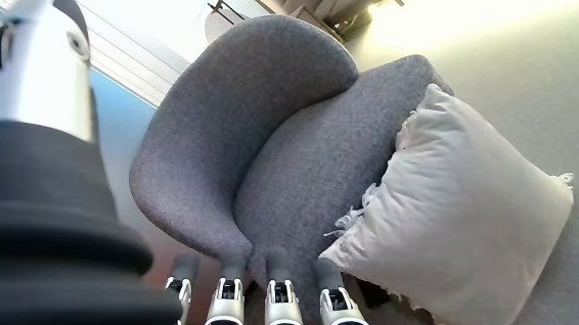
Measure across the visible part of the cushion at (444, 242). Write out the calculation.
True span ≈ 35.2 cm
Endpoints: (406, 299), (510, 145)
Span in the image = sqrt((510 - 406)^2 + (299 - 145)^2) = 186 px
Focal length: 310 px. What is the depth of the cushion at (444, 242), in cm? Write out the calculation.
Depth = focal length * true span / span in the image = 310 * 35.2 / 186 = 58.7 cm
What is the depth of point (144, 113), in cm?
124.2
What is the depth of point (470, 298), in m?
0.607
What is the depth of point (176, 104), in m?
1.194
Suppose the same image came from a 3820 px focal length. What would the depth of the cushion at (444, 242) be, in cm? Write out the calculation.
Depth = focal length * true span / span in the image = 3820 * 35.2 / 186 = 722.9 cm
